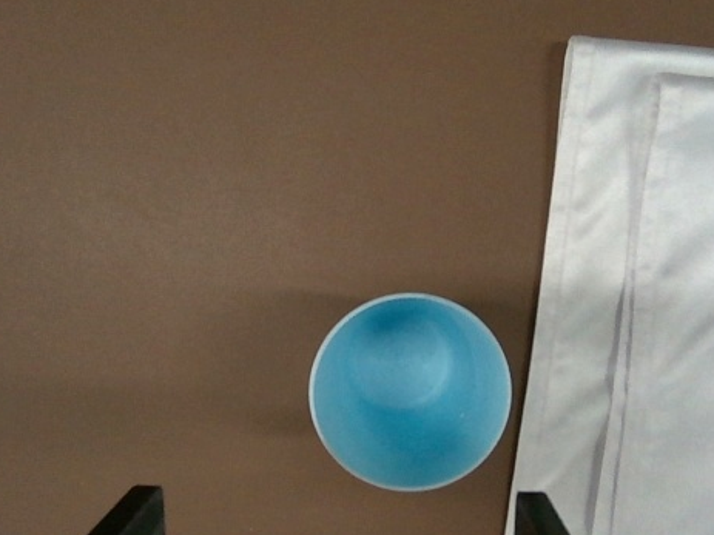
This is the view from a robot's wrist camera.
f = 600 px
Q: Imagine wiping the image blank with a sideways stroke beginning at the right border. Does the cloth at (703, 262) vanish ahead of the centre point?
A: Yes.
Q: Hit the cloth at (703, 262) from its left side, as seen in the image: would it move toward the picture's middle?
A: No.
